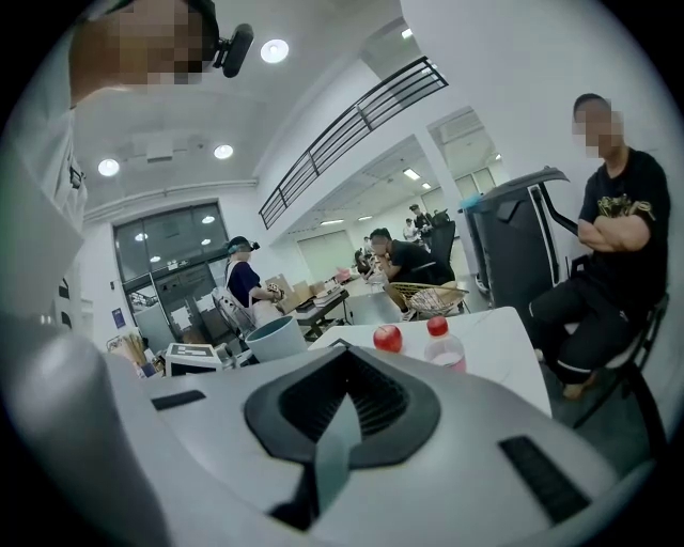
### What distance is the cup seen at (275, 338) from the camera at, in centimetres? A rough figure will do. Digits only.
20

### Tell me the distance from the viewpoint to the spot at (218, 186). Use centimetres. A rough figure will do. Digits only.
410

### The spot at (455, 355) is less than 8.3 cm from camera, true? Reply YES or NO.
NO

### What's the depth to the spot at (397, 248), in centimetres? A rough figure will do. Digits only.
154

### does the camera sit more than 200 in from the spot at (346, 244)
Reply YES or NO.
YES

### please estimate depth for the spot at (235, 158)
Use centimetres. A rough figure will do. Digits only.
381

